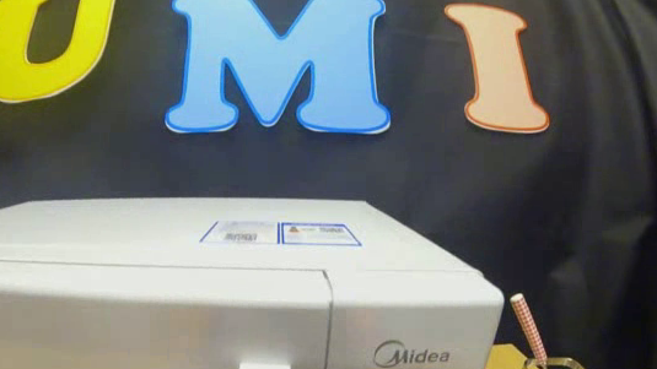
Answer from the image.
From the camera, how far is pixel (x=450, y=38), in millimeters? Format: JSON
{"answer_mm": 628}

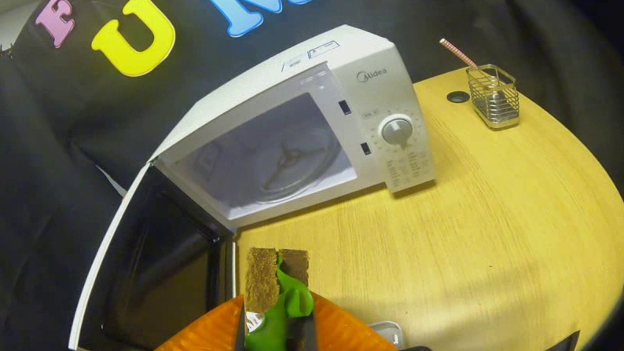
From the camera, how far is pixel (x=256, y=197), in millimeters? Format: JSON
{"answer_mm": 466}

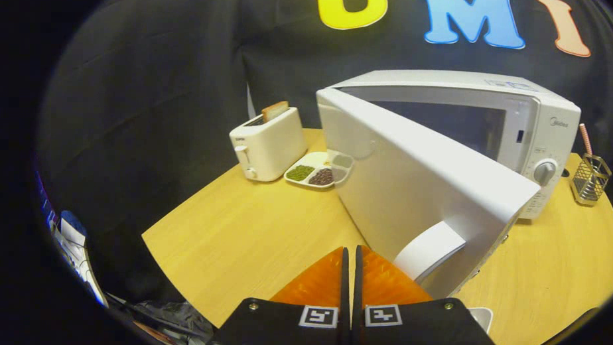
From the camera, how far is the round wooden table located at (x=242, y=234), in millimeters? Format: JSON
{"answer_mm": 424}

